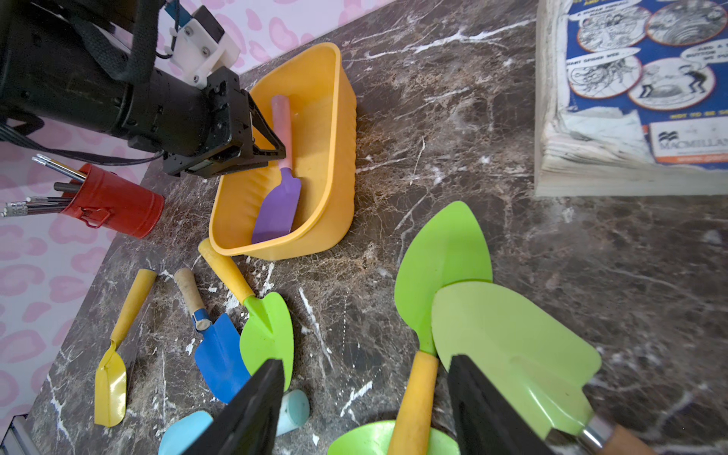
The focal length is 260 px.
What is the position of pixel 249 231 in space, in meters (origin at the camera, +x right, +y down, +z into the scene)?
(-0.136, 0.004, 0.311)

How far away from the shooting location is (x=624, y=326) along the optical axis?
0.503ft

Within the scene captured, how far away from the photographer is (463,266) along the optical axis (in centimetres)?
20.0

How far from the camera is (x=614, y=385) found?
0.483 feet

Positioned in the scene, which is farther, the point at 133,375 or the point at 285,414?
the point at 133,375

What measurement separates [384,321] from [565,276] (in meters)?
0.137

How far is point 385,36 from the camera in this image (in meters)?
0.368

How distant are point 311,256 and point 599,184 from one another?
253 millimetres

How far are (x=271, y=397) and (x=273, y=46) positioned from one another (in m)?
0.627

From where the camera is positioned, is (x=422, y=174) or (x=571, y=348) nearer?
(x=571, y=348)

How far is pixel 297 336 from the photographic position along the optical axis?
259 mm

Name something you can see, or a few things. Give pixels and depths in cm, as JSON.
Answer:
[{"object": "table", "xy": [453, 117], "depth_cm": 26.4}, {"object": "green shovel", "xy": [441, 251], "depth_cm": 20.6}]

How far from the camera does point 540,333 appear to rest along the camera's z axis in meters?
0.165

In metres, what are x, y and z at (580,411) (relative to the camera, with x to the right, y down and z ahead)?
(0.123, 0.095, 0.142)

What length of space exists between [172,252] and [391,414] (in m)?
0.428

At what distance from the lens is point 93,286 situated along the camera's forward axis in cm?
53.6

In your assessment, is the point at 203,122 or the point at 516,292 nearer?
the point at 516,292

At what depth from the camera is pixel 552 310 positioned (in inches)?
6.77
